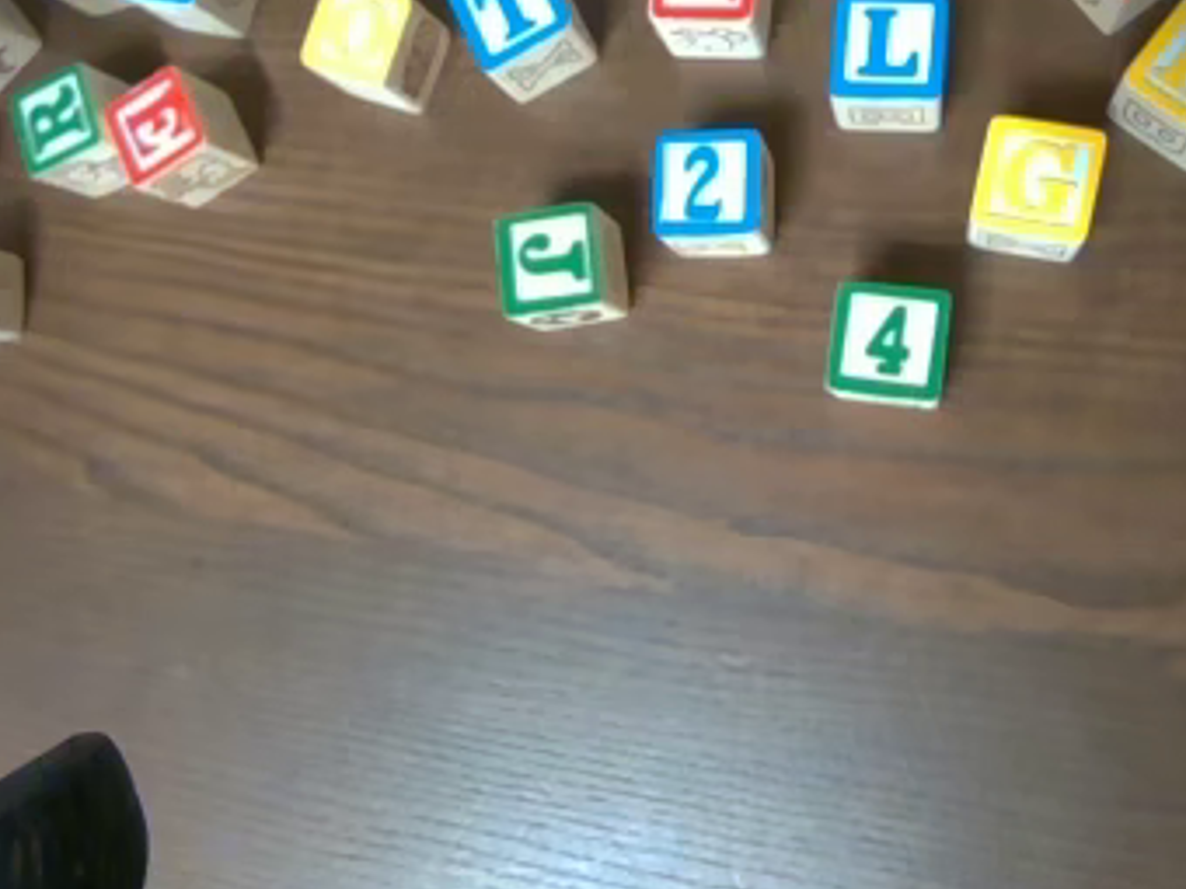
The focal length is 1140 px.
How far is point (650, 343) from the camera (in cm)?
34.7
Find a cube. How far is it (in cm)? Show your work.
Location: (563, 277)
Endpoints: (553, 207), (568, 324)
Apparent span = √((568 − 553)² + (324 − 207)²) = 118 px
Real span ≈ 3.4 cm
Depth = focal length × real span / apparent span = 1140 × 3.4 / 118 = 32.8 cm
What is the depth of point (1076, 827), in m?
0.309
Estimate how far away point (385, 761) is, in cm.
35.3
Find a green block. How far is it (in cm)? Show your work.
Location: (887, 318)
Endpoints: (883, 404), (896, 286)
Apparent span = √((896 − 883)² + (404 − 286)²) = 119 px
Real span ≈ 3.2 cm
Depth = focal length × real span / apparent span = 1140 × 3.2 / 119 = 30.7 cm
